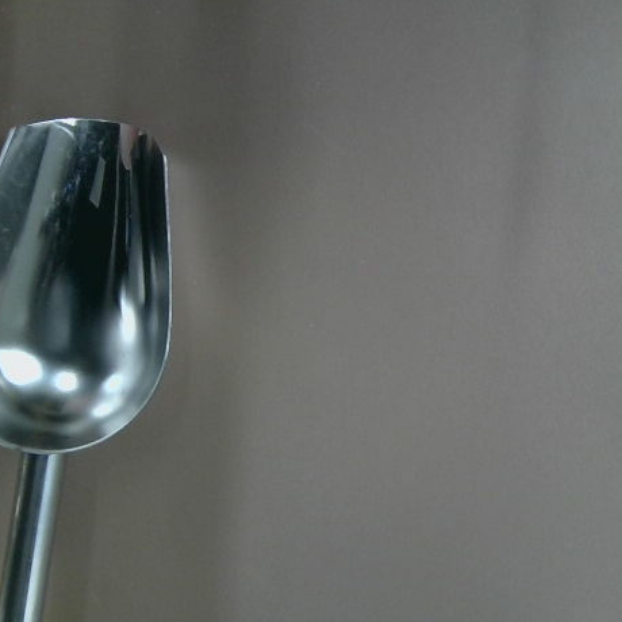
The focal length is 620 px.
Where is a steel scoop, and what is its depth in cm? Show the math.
Pixel: (54, 325)
Edges: (54, 121), (54, 521)
Span in pixels = 521 − 121 = 400 px
True span ≈ 18.0 cm
Depth = focal length × true span ÷ span in pixels = 620 × 18.0 ÷ 400 = 27.9 cm
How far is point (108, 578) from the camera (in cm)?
32.9
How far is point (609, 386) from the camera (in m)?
0.318
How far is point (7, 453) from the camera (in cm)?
31.9
